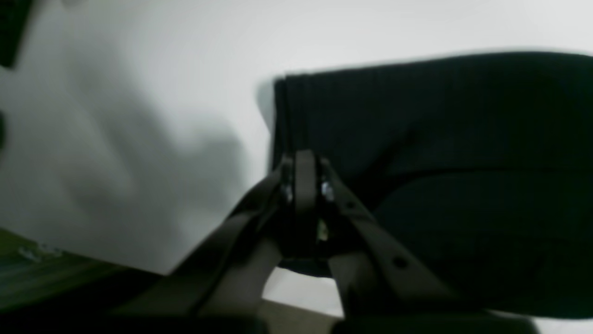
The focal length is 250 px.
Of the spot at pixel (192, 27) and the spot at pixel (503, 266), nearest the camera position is the spot at pixel (503, 266).
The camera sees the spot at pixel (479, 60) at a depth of 0.163 m.
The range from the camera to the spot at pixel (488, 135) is 0.164 m.
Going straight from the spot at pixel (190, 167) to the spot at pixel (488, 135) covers 0.252 m.
